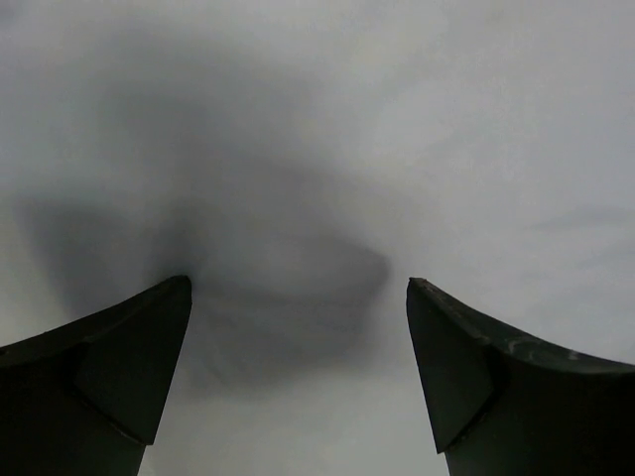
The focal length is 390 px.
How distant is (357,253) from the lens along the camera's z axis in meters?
0.162

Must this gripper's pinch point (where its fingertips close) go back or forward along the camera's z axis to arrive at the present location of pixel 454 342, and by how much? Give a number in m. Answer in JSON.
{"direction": "back", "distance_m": 0.051}

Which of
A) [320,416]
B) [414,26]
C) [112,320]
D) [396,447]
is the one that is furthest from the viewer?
[396,447]

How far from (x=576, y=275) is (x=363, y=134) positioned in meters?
0.135

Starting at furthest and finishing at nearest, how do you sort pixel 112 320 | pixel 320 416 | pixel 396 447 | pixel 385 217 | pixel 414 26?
pixel 396 447 → pixel 320 416 → pixel 385 217 → pixel 414 26 → pixel 112 320

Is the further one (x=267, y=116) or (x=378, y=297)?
(x=378, y=297)

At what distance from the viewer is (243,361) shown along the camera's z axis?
0.563ft

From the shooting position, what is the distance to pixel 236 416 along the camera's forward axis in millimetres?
183

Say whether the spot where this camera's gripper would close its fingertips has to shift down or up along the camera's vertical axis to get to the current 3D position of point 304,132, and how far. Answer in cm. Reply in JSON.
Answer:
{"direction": "up", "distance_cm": 5.6}

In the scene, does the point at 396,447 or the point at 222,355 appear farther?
the point at 396,447

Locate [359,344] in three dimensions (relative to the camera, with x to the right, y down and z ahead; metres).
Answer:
(0.023, 0.048, 0.181)

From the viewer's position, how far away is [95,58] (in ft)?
0.388

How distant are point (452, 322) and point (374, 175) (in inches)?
2.77

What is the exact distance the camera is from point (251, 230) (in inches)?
5.88

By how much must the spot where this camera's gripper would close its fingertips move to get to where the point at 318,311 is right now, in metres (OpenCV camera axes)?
(0.009, 0.014, 0.020)

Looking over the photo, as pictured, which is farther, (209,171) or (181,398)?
(181,398)

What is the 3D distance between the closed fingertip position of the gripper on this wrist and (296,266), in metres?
0.012

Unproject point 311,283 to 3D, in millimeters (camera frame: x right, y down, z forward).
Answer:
(0, 17, 163)

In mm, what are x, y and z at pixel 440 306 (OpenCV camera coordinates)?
(37, 18, 110)

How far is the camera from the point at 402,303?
177mm

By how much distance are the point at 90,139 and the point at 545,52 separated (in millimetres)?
166

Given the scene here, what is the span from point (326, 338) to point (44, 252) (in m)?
0.116

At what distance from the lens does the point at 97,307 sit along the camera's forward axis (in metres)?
0.149

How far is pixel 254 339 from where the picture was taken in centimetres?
16.8

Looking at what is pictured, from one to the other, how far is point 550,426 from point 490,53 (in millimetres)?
131

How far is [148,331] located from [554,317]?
19.5 centimetres

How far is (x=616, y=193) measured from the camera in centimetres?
17.8
